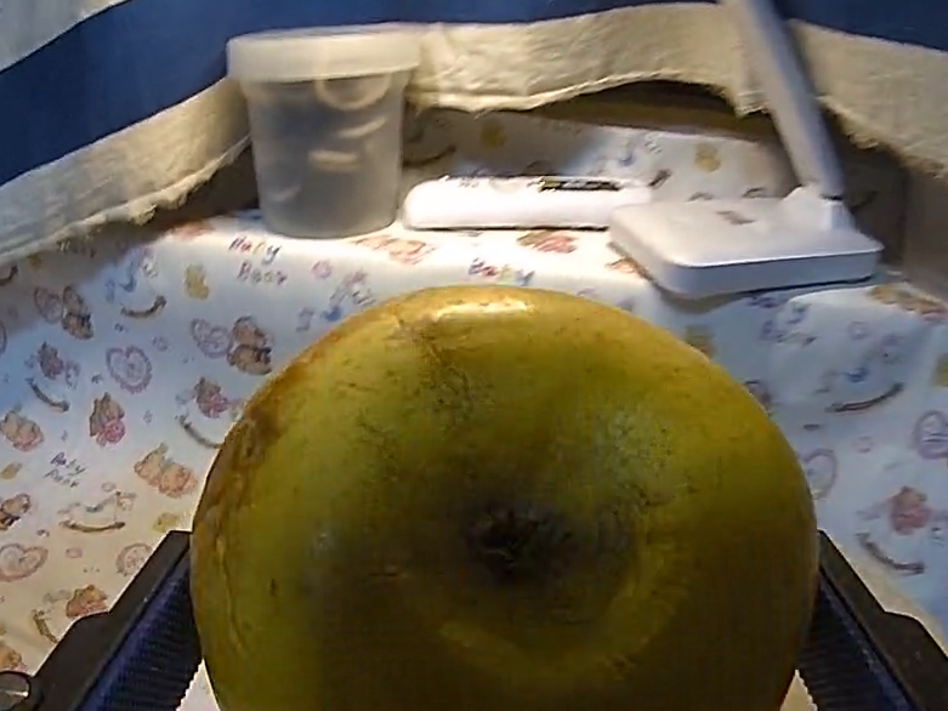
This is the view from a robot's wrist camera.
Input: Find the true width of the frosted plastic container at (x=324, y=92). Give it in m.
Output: roughly 0.081 metres
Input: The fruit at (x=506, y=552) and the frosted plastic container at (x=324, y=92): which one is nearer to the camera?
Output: the fruit
